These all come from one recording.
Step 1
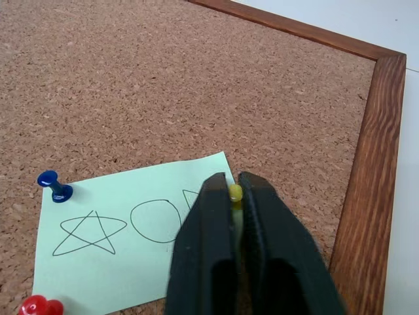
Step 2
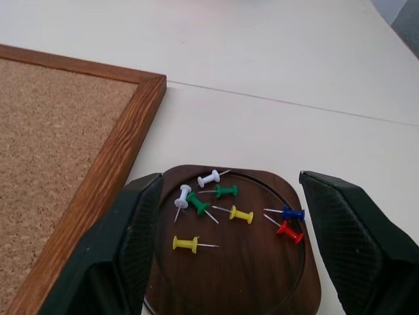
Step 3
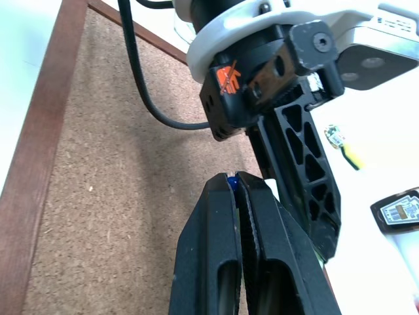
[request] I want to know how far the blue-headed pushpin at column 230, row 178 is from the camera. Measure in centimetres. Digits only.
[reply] 9.3
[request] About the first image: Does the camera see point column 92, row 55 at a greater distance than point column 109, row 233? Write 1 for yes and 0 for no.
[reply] 1
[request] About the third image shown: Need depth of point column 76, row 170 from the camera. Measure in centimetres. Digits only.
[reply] 14.2
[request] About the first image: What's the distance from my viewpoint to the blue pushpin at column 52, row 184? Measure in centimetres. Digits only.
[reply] 9.1
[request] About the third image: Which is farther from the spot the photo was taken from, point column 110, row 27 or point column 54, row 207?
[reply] point column 110, row 27
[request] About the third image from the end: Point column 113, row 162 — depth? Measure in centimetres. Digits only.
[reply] 11.0
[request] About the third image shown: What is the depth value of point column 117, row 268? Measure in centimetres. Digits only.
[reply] 13.2
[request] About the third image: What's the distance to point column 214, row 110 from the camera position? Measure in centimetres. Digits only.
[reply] 12.1
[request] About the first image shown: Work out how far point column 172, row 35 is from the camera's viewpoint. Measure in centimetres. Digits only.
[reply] 17.4
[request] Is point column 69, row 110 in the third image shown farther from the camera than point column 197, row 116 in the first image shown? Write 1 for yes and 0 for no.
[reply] 1
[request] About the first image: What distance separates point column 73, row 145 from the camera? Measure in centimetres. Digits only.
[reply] 11.4
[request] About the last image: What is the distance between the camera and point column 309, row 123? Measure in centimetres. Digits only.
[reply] 11.4
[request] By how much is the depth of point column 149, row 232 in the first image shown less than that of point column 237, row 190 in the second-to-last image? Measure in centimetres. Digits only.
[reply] 7.9
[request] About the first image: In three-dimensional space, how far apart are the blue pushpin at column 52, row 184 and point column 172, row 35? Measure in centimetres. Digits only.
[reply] 12.9
